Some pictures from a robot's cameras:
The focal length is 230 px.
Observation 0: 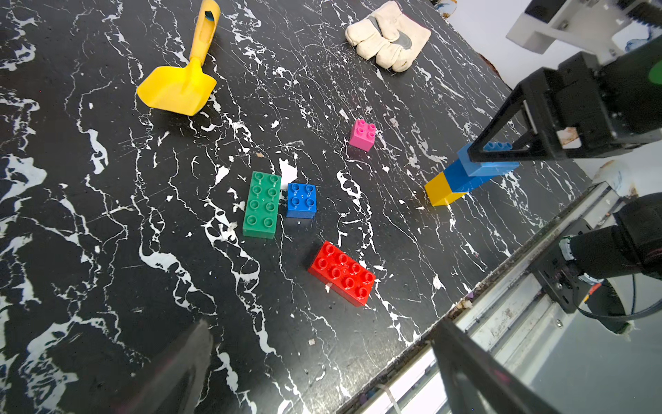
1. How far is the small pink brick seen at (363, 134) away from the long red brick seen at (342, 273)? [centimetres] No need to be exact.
19 centimeters
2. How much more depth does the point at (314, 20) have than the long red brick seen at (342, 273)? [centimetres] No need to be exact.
22 centimeters
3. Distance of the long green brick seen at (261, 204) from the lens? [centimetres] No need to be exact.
24 centimeters
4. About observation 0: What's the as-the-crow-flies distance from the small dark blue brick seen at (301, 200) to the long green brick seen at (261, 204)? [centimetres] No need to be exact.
4 centimeters
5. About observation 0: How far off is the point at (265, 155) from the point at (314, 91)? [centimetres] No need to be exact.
14 centimeters
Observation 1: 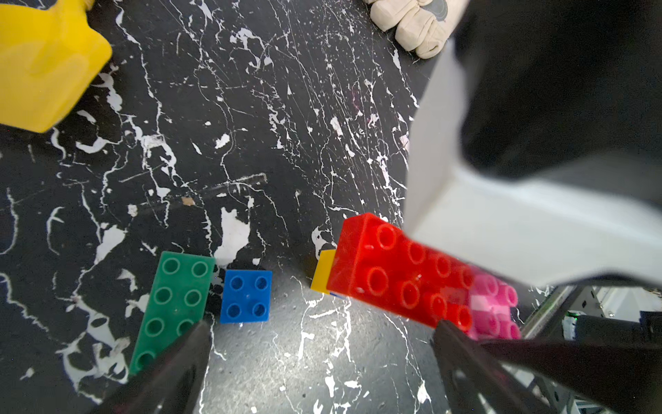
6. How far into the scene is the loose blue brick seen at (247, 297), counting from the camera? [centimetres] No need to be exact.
16 centimeters
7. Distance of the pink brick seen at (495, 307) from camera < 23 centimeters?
yes
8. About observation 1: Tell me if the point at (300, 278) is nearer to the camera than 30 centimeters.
yes
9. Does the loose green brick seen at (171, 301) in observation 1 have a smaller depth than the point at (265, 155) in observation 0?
yes
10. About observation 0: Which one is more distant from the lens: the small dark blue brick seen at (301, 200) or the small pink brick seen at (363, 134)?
the small pink brick
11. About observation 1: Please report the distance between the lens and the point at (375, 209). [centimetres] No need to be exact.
24 centimeters
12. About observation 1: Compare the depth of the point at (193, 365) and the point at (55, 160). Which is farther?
the point at (55, 160)
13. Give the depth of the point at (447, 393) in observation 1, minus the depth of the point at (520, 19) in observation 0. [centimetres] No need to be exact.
-12 centimeters
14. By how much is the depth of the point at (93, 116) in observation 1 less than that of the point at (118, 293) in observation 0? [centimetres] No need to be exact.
3 centimeters
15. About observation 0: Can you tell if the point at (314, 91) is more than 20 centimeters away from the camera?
yes
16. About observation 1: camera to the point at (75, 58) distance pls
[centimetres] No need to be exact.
15 centimeters
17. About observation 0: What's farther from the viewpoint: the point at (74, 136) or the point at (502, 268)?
the point at (502, 268)
